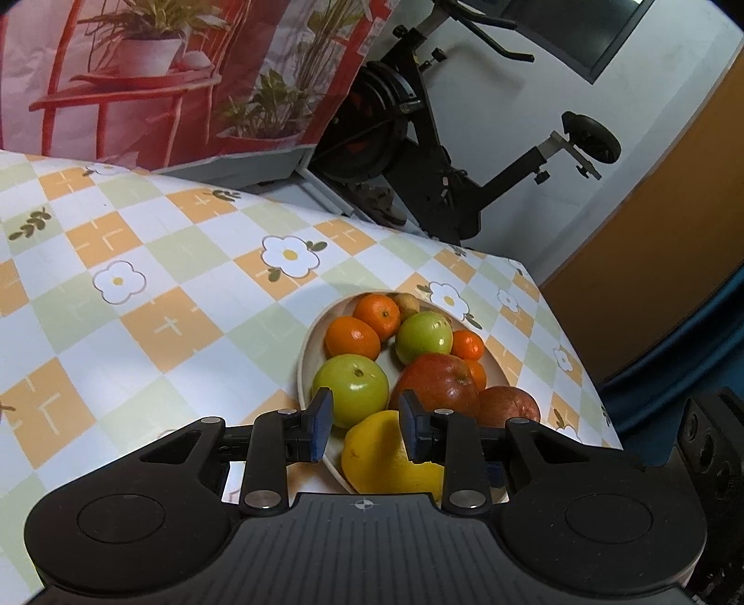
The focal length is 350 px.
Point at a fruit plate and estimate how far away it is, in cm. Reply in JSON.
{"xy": [314, 356], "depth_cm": 23.2}
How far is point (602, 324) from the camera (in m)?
0.705
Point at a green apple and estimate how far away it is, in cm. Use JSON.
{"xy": [424, 332], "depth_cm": 25.3}
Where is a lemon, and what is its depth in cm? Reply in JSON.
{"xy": [375, 465], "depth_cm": 15.9}
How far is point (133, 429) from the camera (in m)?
0.160
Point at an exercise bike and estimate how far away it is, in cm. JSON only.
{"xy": [365, 141], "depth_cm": 114.2}
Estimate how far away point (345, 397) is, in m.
0.197
